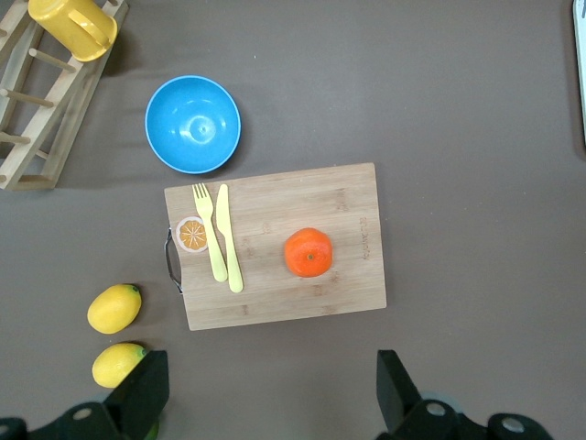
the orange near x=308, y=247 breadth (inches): 2.7
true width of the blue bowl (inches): 5.3
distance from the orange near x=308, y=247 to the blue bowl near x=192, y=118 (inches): 10.2
